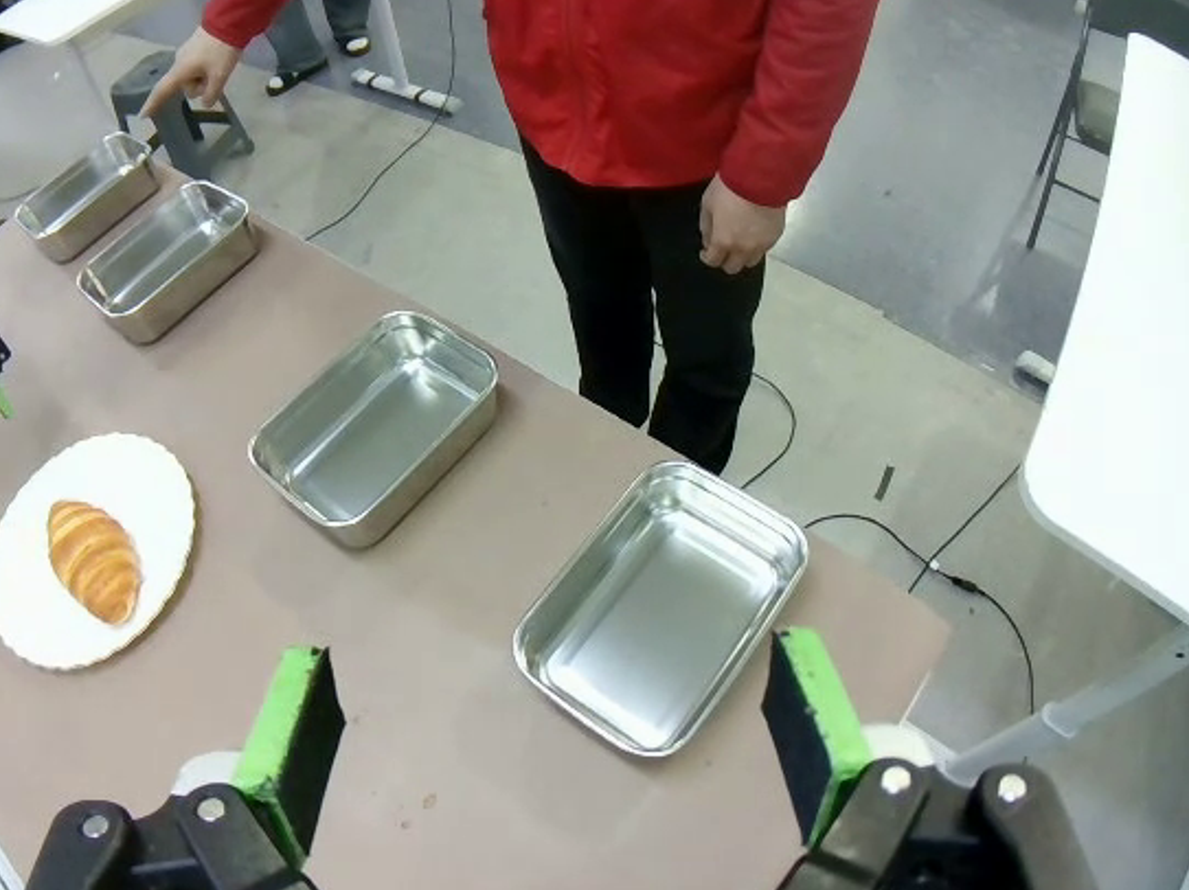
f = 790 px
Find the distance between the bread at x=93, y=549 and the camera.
56.5 centimeters.
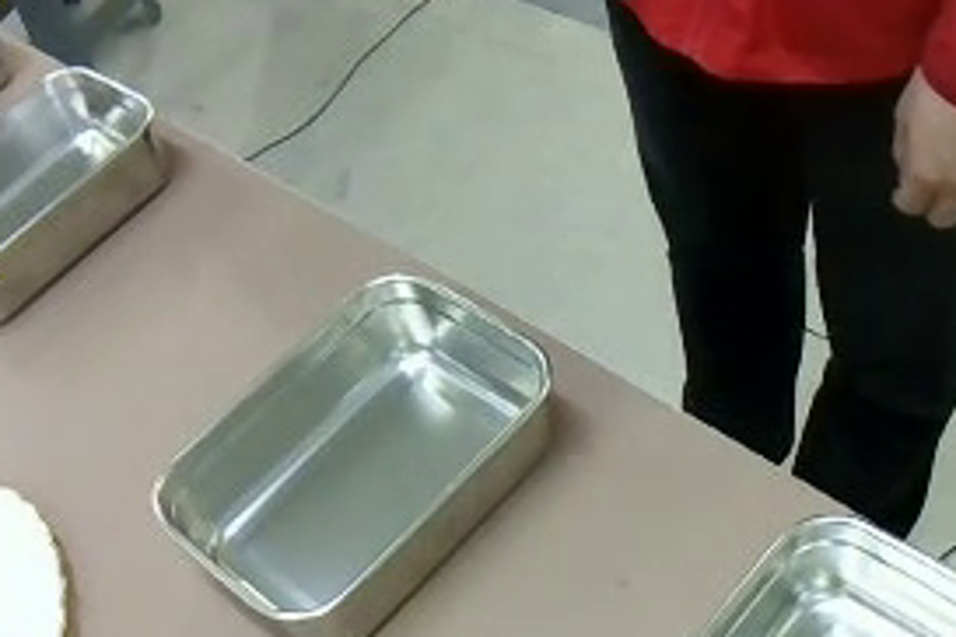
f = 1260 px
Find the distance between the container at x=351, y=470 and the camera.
64.9 centimeters.
